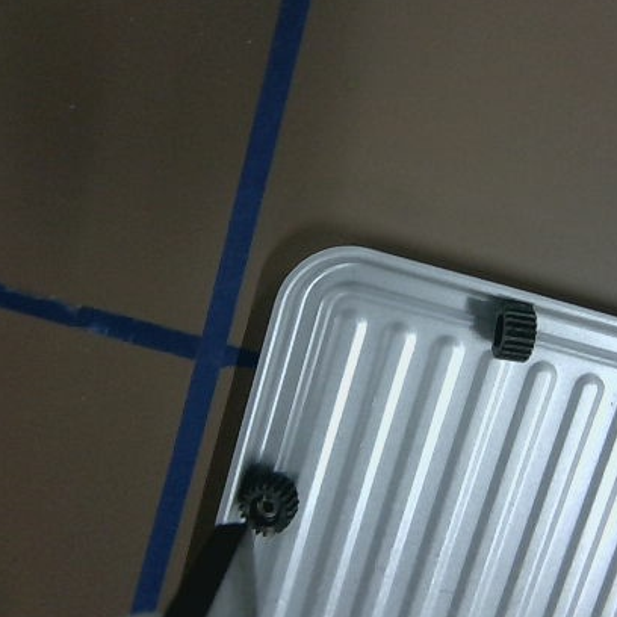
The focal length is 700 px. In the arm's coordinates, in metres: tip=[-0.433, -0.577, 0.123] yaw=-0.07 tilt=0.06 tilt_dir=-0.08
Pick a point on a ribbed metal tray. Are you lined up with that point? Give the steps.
Ribbed metal tray: pixel (490, 499)
Where the gripper would land: (423, 391)
Error right in the picture ≈ 0.027 m
Error up in the picture ≈ -0.047 m
Picture right, in the arm's axes = (cos(yaw), sin(yaw)) = (cos(-0.07), sin(-0.07)) = (0.998, -0.070)
Picture up, in the arm's axes = (-sin(yaw), cos(yaw)) = (0.070, 0.998)
Move = error right · picture right + error up · picture up = 0.027 · (0.998, -0.070) + (-0.047) · (0.070, 0.998) = (0.024, -0.049) m
Target = tip + move = (-0.433, -0.577) + (0.024, -0.049) = (-0.409, -0.626) m
Distance to move = √(0.024² + (-0.049)²) = 0.055 m
Lined up (within 0.02 m)? 0.055 ≥ 0.02, so no
